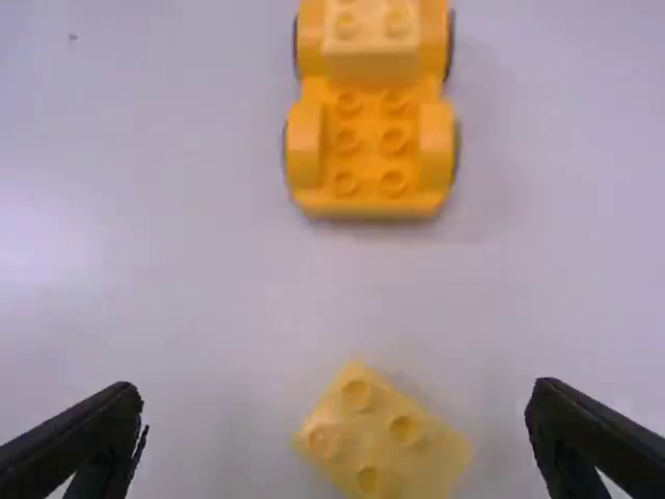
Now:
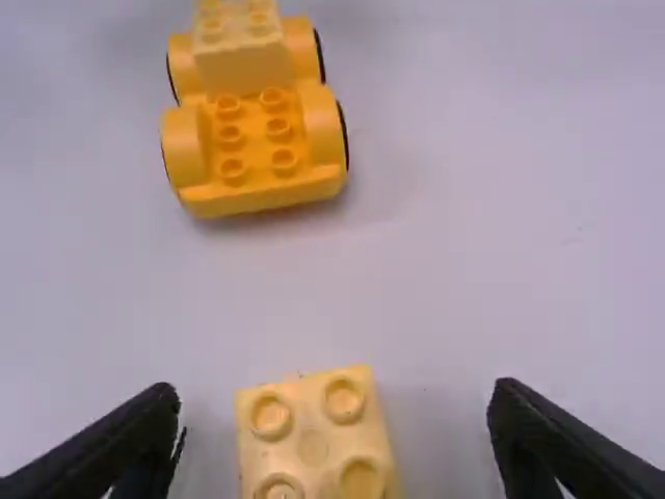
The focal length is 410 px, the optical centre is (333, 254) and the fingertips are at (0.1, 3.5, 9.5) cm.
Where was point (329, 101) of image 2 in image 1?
[447, 123]
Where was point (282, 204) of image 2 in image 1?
[383, 217]
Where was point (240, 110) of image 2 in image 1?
[359, 108]
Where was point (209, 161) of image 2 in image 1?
[323, 165]
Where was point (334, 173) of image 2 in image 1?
[436, 200]
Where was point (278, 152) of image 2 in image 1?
[390, 172]
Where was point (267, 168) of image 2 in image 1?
[376, 183]
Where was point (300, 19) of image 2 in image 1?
[439, 2]
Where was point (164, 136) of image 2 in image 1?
[288, 131]
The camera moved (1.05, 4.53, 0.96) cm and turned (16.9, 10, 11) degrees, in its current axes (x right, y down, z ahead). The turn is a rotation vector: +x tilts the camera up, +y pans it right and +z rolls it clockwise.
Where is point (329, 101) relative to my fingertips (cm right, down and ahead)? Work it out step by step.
Match in image 1: (447, 123)
Lens distortion: small
Corrected for the turn = (447, 123) rotated by (-16.9, -10, -11) degrees = (355, 239)
Disparity in y = 239 - 101 = 138 px
Pixels from centre = 239 - 254 = -15 px
Depth = (focal length × move down - pixels from centre × move ahead) / disparity = (410 × 4.53 - (-15) × 0.96) / 138 = (1857.3 - (-14.4)) / 138 = 1871.7 / 138 = 13.6 cm
Right of the camera = (x - centre x) × depth / focal length = (329 - 333) × 13.6 / 410 = -0.1 cm
Down from the camera = (y - centre y) × depth / focal length = (101 - 254) × 13.6 / 410 = -5.1 cm
From the fingertips = (right, down, depth) - fingertips = (-0.1, -5.1, 13.6) - (0.1, 3.5, 9.5) = (-0.2, -8.6, 4.1) cm
If I closed now, would that point be between the fingertips? no
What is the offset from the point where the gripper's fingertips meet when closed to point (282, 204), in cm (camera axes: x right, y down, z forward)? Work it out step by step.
Match in image 1: (383, 217)
Lens distortion: small
Corrected for the turn = (383, 217) rotated by (-16.9, -10, -11) degrees = (315, 337)
Disparity in y = 337 - 204 = 133 px
Pixels from centre = 337 - 254 = 83 px
Depth = (focal length × move down - pixels from centre × move ahead) / disparity = (410 × 4.53 - 83 × 0.96) / 133 = (1857.3 - 79.68) / 133 = 1777.62 / 133 = 13.4 cm
Right of the camera = (x - centre x) × depth / focal length = (282 - 333) × 13.4 / 410 = -1.7 cm
Down from the camera = (y - centre y) × depth / focal length = (204 - 254) × 13.4 / 410 = -1.6 cm
From the fingertips = (right, down, depth) - fingertips = (-1.7, -1.6, 13.4) - (0.1, 3.5, 9.5) = (-1.8, -5.1, 3.9) cm
If I closed now, would that point be between the fingertips? no
